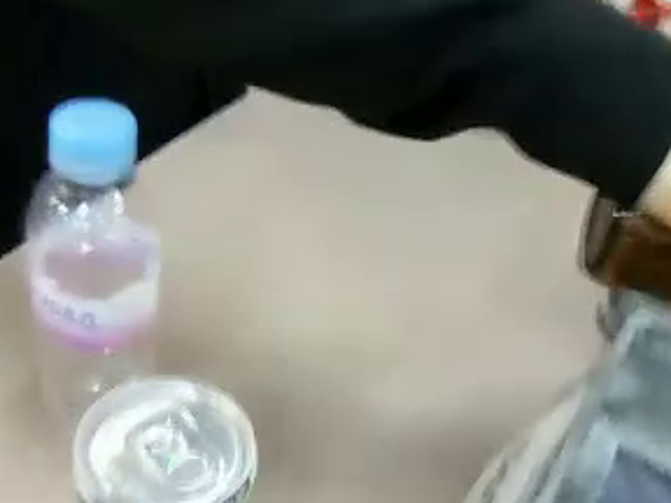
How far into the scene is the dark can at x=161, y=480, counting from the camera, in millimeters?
Roughly 234 mm
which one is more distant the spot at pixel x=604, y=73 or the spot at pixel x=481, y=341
The spot at pixel x=481, y=341
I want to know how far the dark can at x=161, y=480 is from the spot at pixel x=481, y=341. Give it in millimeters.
Roughly 294 mm
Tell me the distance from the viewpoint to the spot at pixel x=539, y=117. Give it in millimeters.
Roughly 291 mm
